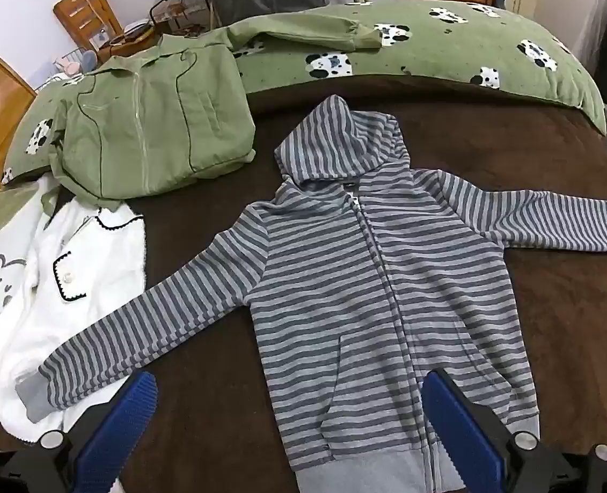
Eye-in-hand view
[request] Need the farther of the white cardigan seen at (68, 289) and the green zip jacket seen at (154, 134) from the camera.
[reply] The green zip jacket is further.
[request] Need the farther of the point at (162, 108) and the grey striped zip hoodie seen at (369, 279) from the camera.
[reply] The point at (162, 108) is further.
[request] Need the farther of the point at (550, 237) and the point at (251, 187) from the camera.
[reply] The point at (251, 187) is further.
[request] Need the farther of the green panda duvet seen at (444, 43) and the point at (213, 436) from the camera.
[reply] The green panda duvet seen at (444, 43) is further.
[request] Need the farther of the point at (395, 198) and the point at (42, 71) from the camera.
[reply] The point at (42, 71) is further.
